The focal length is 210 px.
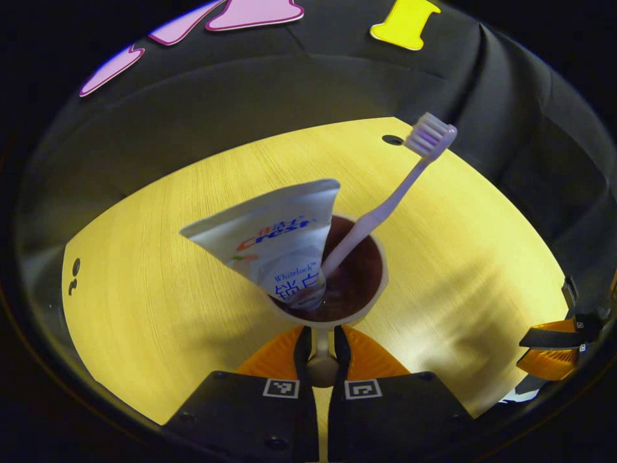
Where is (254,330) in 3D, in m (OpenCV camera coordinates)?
(-0.064, 0.128, 0.206)

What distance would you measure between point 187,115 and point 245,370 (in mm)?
399

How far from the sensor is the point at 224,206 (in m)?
0.32

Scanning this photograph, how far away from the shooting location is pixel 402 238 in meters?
0.27

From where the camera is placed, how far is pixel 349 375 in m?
0.07

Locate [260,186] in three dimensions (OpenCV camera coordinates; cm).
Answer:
(-8.2, -8.6, 33.9)

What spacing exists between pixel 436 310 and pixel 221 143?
49.9cm

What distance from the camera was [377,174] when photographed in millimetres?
351

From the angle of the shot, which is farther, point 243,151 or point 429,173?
point 243,151

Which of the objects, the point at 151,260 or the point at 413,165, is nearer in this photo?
the point at 151,260

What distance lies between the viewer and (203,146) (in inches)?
13.72

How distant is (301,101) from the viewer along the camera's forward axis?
1.126ft

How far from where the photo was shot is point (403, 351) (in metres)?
0.18

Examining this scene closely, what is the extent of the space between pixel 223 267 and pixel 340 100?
1.449 ft

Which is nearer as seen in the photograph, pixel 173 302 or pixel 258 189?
pixel 173 302

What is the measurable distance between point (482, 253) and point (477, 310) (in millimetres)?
110

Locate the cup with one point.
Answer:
(332, 273)

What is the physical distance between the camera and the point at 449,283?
0.23 metres
